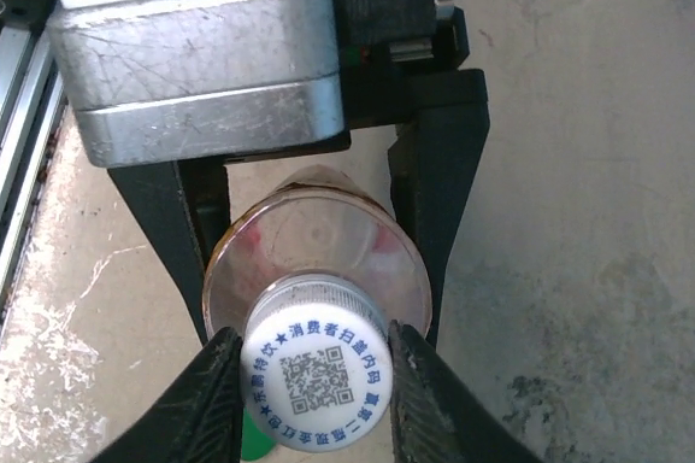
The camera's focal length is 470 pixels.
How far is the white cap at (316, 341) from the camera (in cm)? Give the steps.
Actual size ≈ 3.4 cm
Edges: (316, 274), (316, 451)
Size in pixels = 451 - 274 = 177 px
Distance = focal length · actual size / size in pixels = 470 · 3.4 / 177 = 9.0 cm
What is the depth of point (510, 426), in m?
0.361
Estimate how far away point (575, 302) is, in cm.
40.6
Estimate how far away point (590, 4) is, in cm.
52.8
